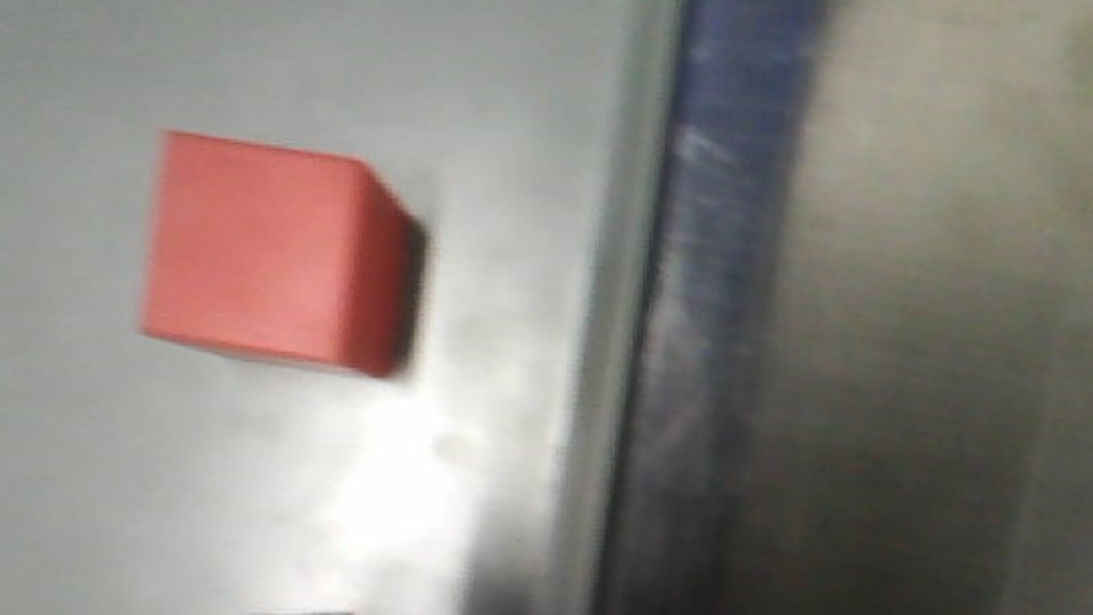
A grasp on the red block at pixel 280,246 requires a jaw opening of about 4.8 cm.
